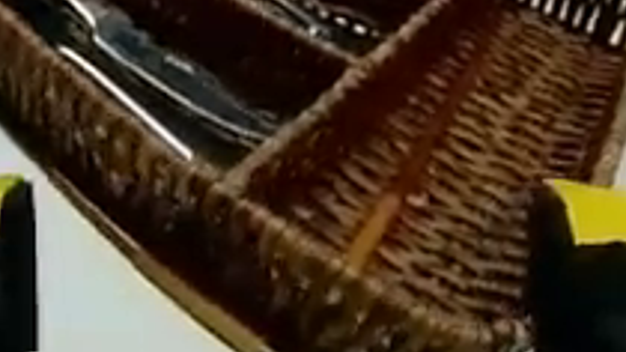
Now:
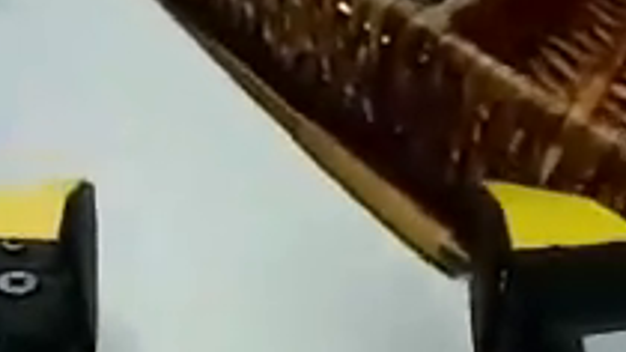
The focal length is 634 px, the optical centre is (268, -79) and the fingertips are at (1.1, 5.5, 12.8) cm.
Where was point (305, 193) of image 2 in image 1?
[141, 308]
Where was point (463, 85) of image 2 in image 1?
[258, 244]
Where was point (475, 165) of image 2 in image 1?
[278, 291]
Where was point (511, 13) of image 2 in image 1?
[307, 155]
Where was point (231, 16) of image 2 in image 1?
[64, 145]
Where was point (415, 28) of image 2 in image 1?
[217, 194]
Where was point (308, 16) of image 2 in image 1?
[130, 163]
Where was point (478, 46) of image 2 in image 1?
[270, 208]
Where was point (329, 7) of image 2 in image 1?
[146, 163]
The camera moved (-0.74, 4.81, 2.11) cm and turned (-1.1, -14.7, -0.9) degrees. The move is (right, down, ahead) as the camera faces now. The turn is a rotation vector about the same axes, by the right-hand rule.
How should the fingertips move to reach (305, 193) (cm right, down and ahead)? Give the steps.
Match in image 1: (141, 308)
Lens distortion: too large to triangulate
Estimated depth ≈ 15.6 cm
Right of the camera ≈ 1.0 cm
Down from the camera ≈ 7.2 cm
Offset = (right, down, depth) − fingertips = (1.0, 7.2, 15.6) − (1.1, 5.5, 12.8) = (-0.1, 1.7, 2.8) cm
Between the fingers? no
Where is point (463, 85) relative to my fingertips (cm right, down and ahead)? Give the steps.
Match in image 1: (258, 244)
Lens distortion: too large to triangulate
Estimated depth ≈ 13.5 cm
Right of the camera ≈ 4.4 cm
Down from the camera ≈ 3.7 cm
Offset = (right, down, depth) − fingertips = (4.4, 3.7, 13.5) − (1.1, 5.5, 12.8) = (3.3, -1.8, 0.7) cm
Between the fingers? no
